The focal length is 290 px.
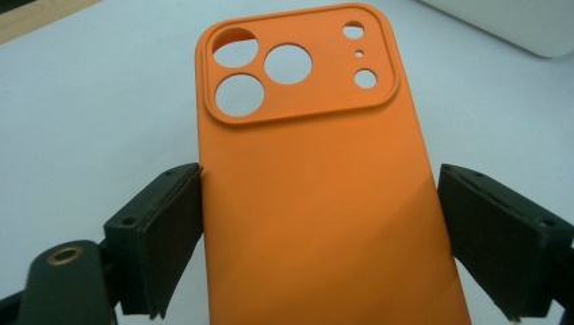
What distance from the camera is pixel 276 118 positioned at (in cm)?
9.0

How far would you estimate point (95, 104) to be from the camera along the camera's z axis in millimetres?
237

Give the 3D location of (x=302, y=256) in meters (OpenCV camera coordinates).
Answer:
(0.004, 0.026, 0.080)

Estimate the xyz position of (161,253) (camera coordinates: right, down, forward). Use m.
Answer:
(-0.029, 0.021, 0.067)

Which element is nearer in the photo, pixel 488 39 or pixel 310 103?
pixel 310 103

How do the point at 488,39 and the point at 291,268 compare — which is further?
the point at 488,39

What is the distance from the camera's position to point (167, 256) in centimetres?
7.0

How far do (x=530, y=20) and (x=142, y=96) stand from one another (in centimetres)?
32.7

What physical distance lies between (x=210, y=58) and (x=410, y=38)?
0.241m

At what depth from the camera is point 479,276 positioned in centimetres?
7.0

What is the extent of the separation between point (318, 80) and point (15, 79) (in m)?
0.296

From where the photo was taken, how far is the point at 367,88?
9.2 centimetres

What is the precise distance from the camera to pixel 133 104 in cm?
23.7

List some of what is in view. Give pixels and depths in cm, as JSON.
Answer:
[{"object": "orange phone case", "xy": [318, 188], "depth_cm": 8.5}]

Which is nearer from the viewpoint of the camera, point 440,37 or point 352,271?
point 352,271

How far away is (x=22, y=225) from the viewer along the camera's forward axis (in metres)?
0.187

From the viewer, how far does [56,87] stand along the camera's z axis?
9.74 inches

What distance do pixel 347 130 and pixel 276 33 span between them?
41mm
